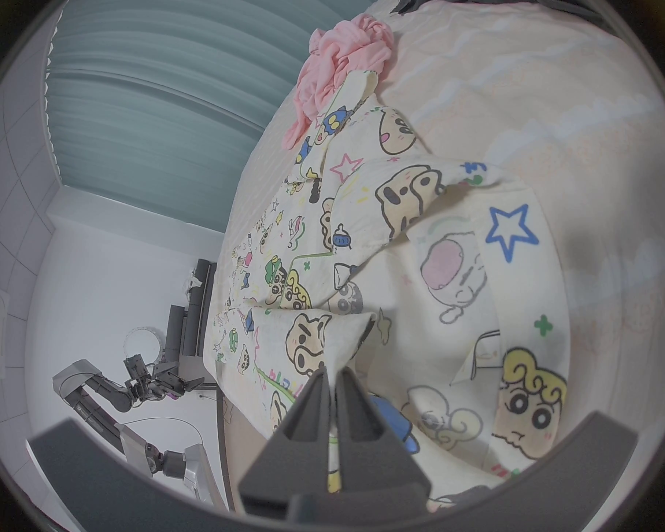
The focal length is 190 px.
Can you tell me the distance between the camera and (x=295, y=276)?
168mm

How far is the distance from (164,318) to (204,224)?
50.62 inches

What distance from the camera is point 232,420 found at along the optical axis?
63.57 inches

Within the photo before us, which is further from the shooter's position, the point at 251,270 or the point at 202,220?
the point at 202,220

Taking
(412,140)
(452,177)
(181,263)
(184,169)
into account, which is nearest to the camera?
(452,177)

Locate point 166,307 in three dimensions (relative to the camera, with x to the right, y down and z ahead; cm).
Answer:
(-199.9, 49.5, 178.3)

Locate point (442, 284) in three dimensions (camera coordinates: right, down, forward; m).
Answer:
(0.056, 0.009, 0.089)

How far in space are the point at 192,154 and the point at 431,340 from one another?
2058mm

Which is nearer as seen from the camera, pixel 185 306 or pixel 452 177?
pixel 452 177

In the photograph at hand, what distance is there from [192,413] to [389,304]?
2942mm

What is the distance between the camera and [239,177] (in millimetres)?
1624

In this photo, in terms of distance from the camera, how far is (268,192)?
0.43m

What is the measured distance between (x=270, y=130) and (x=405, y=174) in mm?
1093

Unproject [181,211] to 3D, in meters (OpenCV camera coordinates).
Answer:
(-1.857, -0.675, 1.889)

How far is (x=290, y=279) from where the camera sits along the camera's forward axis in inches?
6.75

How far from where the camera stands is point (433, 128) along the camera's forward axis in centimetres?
11.0

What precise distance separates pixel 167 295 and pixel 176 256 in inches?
19.48

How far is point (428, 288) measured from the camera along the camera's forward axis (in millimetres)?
95

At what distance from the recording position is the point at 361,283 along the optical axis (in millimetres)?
130

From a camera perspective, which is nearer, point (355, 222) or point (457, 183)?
point (457, 183)

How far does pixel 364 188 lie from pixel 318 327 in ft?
0.30

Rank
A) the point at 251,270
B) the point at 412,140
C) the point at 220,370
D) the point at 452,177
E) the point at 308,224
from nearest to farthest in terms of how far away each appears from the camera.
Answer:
the point at 452,177, the point at 412,140, the point at 308,224, the point at 251,270, the point at 220,370

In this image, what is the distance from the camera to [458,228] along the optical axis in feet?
0.28
